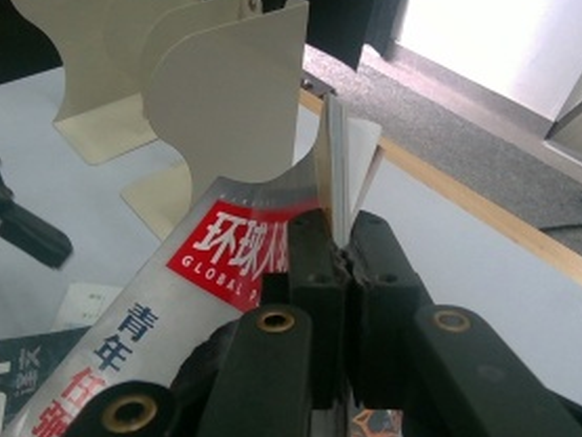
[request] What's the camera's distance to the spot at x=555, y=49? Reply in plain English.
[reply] The spot at x=555, y=49 lies at roughly 1.512 metres from the camera.
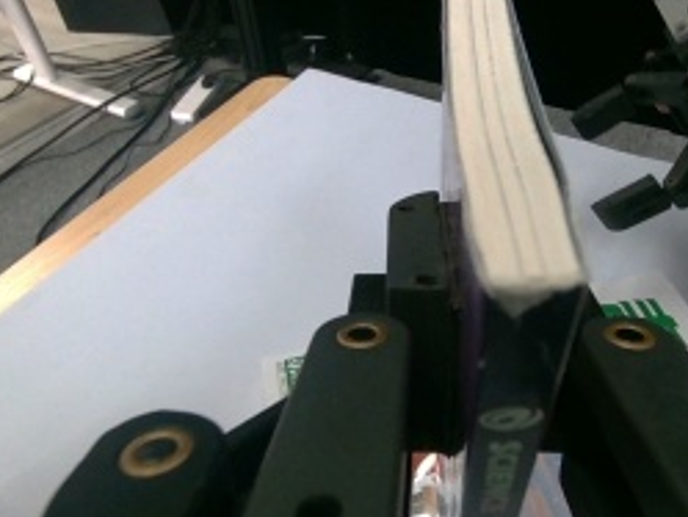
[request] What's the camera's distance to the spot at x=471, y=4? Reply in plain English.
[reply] The spot at x=471, y=4 lies at roughly 0.079 metres from the camera.
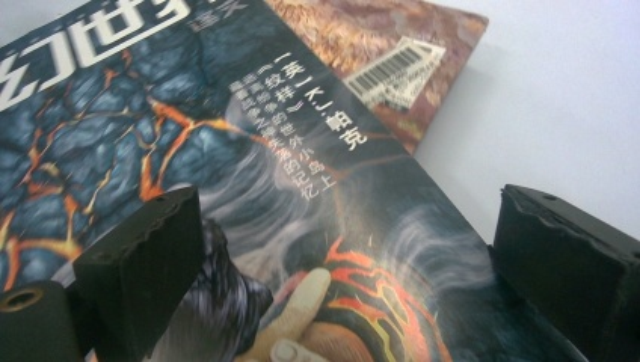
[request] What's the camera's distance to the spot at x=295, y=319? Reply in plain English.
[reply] The spot at x=295, y=319 lies at roughly 0.081 metres from the camera.
